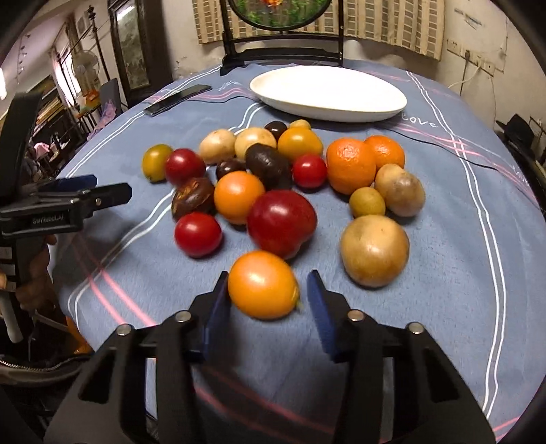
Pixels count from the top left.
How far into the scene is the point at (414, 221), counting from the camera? Somewhere near 0.142 meters.
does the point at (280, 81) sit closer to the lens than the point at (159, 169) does no
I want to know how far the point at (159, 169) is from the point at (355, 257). I get 0.190 meters.
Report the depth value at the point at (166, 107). It's 0.353 meters away.
